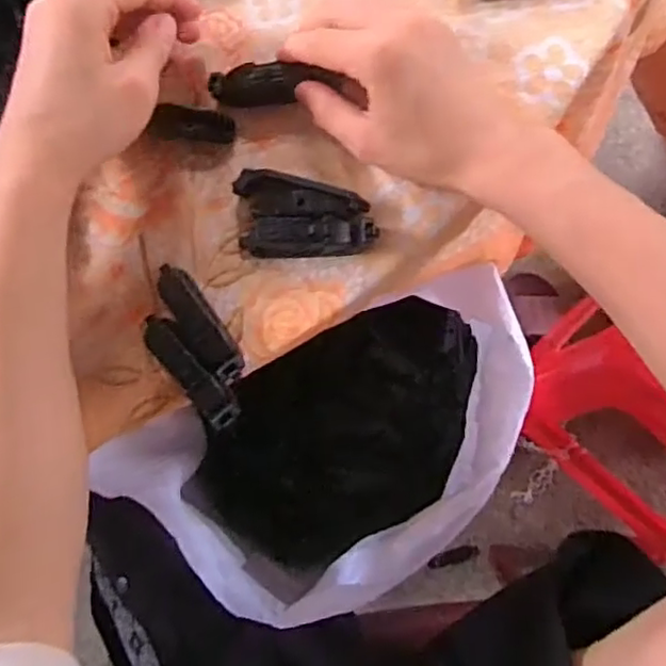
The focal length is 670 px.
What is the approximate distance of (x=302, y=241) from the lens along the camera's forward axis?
361mm

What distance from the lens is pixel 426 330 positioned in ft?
1.987

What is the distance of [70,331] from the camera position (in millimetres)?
372

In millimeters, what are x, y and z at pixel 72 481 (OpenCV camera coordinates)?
(-131, 75, 345)

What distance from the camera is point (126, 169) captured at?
1.280 feet

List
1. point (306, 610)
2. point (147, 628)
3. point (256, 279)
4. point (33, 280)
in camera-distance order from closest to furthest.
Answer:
point (33, 280) < point (256, 279) < point (306, 610) < point (147, 628)

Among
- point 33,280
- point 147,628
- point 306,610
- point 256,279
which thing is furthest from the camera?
point 147,628

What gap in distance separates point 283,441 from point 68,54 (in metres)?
0.402

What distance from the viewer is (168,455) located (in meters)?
0.585

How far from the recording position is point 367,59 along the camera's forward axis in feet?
1.087

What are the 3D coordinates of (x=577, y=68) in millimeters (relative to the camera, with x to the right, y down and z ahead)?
(143, -154, 388)

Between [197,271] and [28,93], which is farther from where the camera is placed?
[197,271]

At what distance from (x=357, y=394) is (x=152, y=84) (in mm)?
344

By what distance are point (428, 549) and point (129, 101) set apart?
0.352m

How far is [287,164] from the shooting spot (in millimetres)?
389

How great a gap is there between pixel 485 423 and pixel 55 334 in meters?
0.304

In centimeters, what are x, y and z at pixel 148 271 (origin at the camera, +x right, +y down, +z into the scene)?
(-10.4, -3.5, 38.2)

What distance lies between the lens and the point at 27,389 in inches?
12.59

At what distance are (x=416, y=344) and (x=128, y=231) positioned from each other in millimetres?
296

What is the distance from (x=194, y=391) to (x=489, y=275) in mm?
240

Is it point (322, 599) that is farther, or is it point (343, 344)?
point (343, 344)

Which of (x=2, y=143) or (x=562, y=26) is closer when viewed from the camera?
(x=2, y=143)

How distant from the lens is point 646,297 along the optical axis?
0.326m
